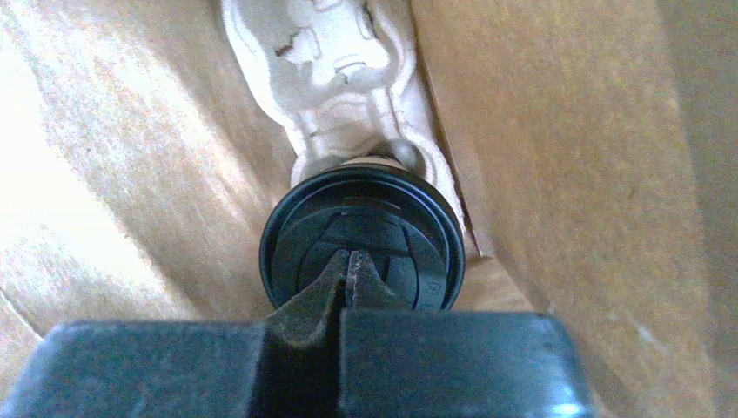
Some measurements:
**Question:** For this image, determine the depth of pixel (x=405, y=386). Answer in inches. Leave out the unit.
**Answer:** 1.2

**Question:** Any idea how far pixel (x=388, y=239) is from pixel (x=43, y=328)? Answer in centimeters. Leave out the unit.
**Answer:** 22.2

